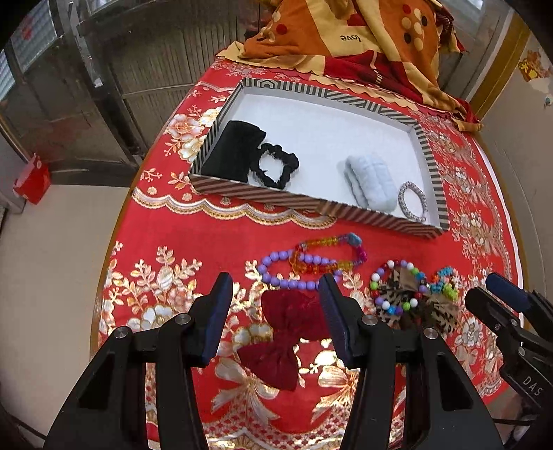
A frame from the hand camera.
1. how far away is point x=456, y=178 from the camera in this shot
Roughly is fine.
12 inches
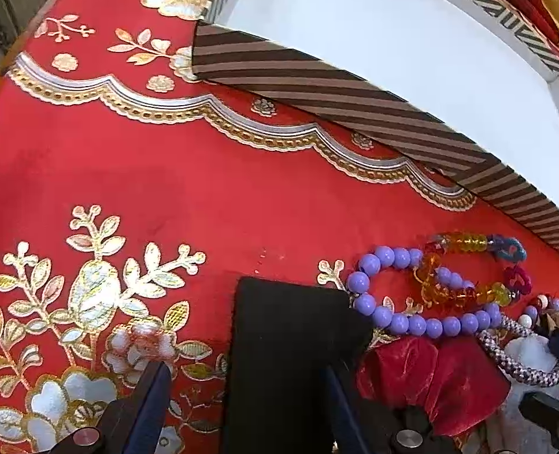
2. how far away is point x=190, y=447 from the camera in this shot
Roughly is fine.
4 inches
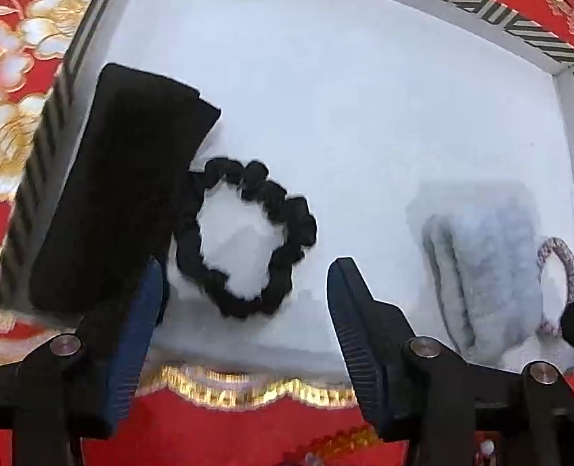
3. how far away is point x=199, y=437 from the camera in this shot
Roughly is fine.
7 inches
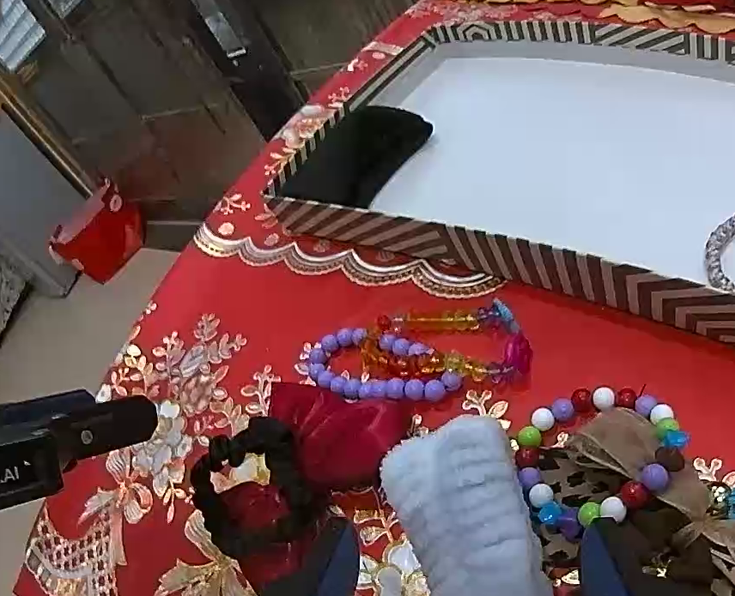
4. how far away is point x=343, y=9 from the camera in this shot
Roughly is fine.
39 inches
